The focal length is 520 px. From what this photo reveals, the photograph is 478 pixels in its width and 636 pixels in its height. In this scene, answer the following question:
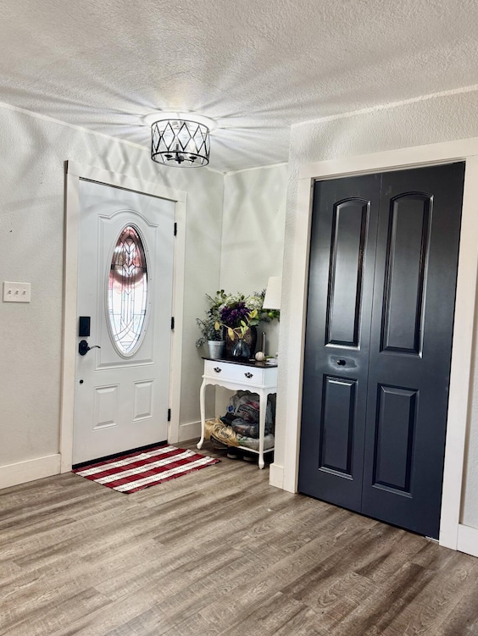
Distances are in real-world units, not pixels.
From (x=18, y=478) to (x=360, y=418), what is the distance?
2249mm

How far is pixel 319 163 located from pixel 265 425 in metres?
2.04

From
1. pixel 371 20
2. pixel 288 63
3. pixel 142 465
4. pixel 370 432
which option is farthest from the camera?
pixel 142 465

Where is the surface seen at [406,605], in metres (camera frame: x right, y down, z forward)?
(0.72, 1.23, 2.21)

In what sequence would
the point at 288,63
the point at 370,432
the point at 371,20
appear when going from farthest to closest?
the point at 370,432 → the point at 288,63 → the point at 371,20

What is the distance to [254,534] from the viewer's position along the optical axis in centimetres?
282

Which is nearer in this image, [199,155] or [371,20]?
[371,20]

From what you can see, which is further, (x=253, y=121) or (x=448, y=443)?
(x=253, y=121)

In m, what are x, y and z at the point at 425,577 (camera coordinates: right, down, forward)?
(0.88, 1.23, 2.45)

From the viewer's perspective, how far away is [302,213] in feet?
11.1

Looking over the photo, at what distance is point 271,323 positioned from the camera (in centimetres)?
447

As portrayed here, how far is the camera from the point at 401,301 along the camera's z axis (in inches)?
117

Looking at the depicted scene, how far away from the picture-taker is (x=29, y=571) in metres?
2.36

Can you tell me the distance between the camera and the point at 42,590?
221 cm

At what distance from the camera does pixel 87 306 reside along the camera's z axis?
377cm

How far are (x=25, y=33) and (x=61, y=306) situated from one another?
1.78 metres

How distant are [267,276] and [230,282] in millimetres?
432

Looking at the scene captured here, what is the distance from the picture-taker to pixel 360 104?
120 inches

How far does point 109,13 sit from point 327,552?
2697 mm

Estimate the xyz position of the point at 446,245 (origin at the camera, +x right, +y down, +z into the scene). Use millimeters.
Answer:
(1117, -393, 2801)

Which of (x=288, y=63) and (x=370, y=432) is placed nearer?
(x=288, y=63)

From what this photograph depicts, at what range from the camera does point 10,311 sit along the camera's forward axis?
10.9 ft

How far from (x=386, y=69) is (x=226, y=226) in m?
2.41
